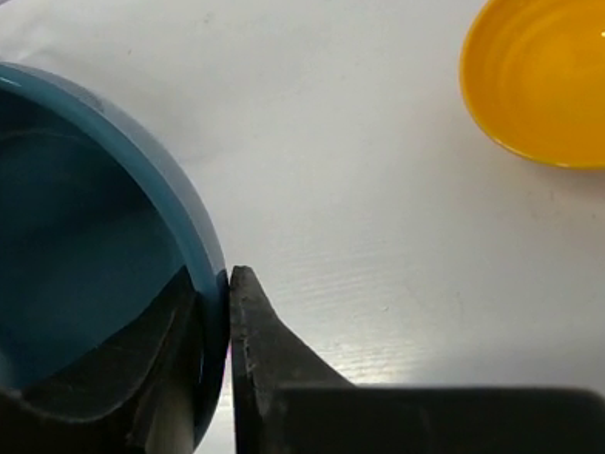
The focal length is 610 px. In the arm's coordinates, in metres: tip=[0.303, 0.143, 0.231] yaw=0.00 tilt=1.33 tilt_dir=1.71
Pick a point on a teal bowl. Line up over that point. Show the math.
Teal bowl: pixel (11, 216)
Going straight down, the gripper lands at: (443, 389)
Error right in the picture ≈ -0.061 m
Error up in the picture ≈ 0.025 m
Picture right, in the arm's axes = (cos(yaw), sin(yaw)) = (cos(0.00), sin(0.00)) = (1.000, 0.000)
Picture up, in the arm's axes = (-sin(yaw), cos(yaw)) = (0.000, 1.000)
Move = error right × picture right + error up × picture up = -0.061 × (1.000, 0.000) + 0.025 × (0.000, 1.000) = (-0.061, 0.025) m
New position = tip + move = (0.303, 0.143) + (-0.061, 0.025) = (0.242, 0.168) m
Distance to move = √((-0.061)² + 0.025²) = 0.066 m
Already lined up (within 0.02 m)? 0.066 ≥ 0.02, so no
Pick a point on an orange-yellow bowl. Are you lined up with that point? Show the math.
Orange-yellow bowl: pixel (590, 67)
Going straight down, the gripper lands at: (443, 389)
Error right in the picture ≈ 0.105 m
Error up in the picture ≈ 0.162 m
Picture right, in the arm's axes = (cos(yaw), sin(yaw)) = (cos(0.00), sin(0.00)) = (1.000, 0.000)
Picture up, in the arm's axes = (-sin(yaw), cos(yaw)) = (0.000, 1.000)
Move = error right × picture right + error up × picture up = 0.105 × (1.000, 0.000) + 0.162 × (0.000, 1.000) = (0.105, 0.162) m
New position = tip + move = (0.303, 0.143) + (0.105, 0.162) = (0.408, 0.305) m
Distance to move = √(0.105² + 0.162²) = 0.193 m
Lined up (within 0.02 m)? 0.193 ≥ 0.02, so no
